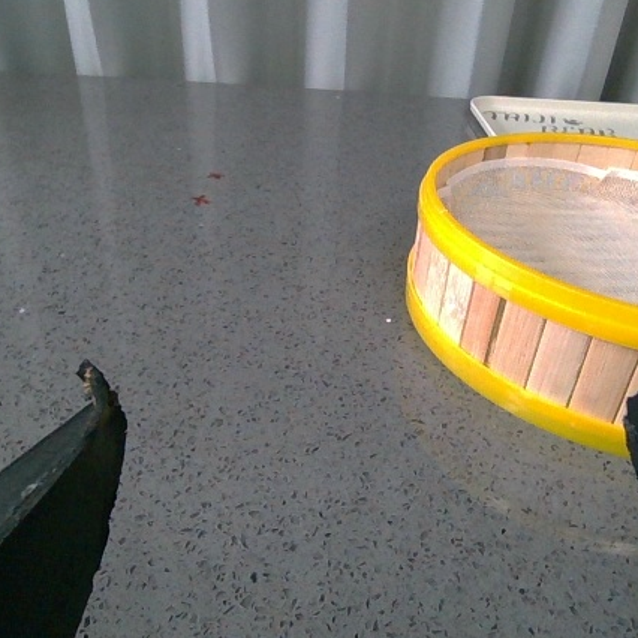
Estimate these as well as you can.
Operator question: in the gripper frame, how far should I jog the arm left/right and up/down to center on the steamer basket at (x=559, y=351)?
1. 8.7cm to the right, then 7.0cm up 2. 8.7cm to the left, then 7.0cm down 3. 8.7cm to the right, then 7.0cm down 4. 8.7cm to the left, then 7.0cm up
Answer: 3
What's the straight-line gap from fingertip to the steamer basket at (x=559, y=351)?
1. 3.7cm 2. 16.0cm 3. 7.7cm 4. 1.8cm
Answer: 2
